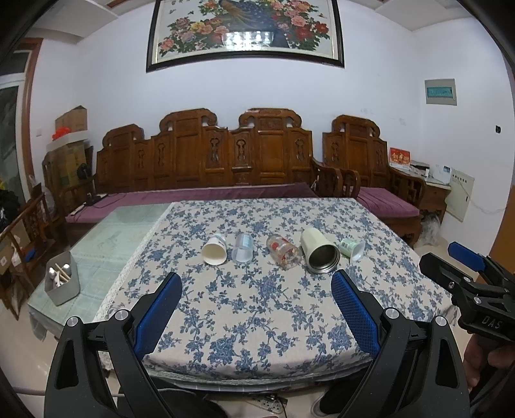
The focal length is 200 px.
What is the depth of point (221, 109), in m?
1.466
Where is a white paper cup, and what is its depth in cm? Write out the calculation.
Position in the image: (213, 253)
Edge pixels: (201, 249), (226, 249)
Size in the image = 226 - 201 = 25 px
Real size: about 6.8 cm
Depth = focal length * real size / size in the image = 200 * 6.8 / 25 = 54.4 cm
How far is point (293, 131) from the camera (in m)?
1.523
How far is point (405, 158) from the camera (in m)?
1.535
